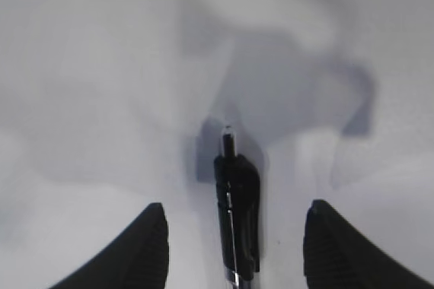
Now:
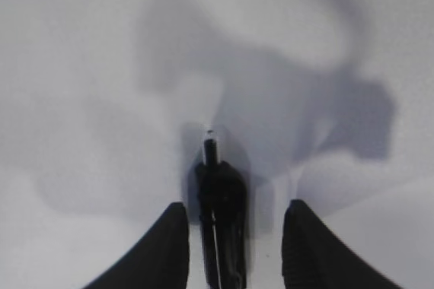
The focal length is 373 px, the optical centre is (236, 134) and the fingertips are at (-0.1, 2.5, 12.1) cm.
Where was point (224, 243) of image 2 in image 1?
[240, 229]
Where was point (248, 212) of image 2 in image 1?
[261, 201]
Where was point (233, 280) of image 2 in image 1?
[247, 263]
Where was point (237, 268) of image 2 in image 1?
[251, 252]
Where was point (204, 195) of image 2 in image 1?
[222, 184]
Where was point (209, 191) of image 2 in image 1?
[226, 180]
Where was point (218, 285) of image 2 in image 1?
[234, 267]
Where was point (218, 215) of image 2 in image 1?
[234, 203]
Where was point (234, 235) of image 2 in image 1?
[249, 221]
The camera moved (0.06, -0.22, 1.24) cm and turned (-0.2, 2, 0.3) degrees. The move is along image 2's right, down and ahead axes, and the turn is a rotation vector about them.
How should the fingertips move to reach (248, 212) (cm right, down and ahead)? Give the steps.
Match in image 1: (261, 201)
Lens distortion: small, but there's too little parallax to triangulate reliably
Depth by eye ≈ 12.8 cm
Right of the camera = (x − centre x) × depth ÷ focal length = (248 − 236) × 12.8 ÷ 373 = 0.4 cm
Down from the camera = (y − centre y) × depth ÷ focal length = (212 − 134) × 12.8 ÷ 373 = 2.7 cm
Offset = (right, down, depth) − fingertips = (0.4, 2.7, 12.8) − (-0.1, 2.5, 12.1) = (0.5, 0.2, 0.7) cm
Between the fingers? maybe
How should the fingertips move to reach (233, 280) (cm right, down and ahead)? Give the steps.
Match in image 1: (247, 263)
Lens distortion: small
With the camera's turn undone = (247, 263) rotated by (0.2, -2, -0.3) degrees = (235, 261)
Parallax in y = 261 − 280 = -19 px
Pixels from centre = 261 − 134 = 127 px
Depth = (focal length × move down − pixels from centre × move ahead) ÷ parallax = (373 × (-0.22) − 127 × 1.24) ÷ (-19) = (-82.06 − 157.48) ÷ (-19) = -239.54 ÷ (-19) = 12.6 cm
Right of the camera = (x − centre x) × depth ÷ focal length = (233 − 236) × 12.6 ÷ 373 = -0.1 cm
Down from the camera = (y − centre y) × depth ÷ focal length = (280 − 134) × 12.6 ÷ 373 = 4.9 cm
Offset = (right, down, depth) − fingertips = (-0.1, 4.9, 12.6) − (-0.1, 2.5, 12.1) = (0.0, 2.4, 0.5) cm
Between the fingers? no
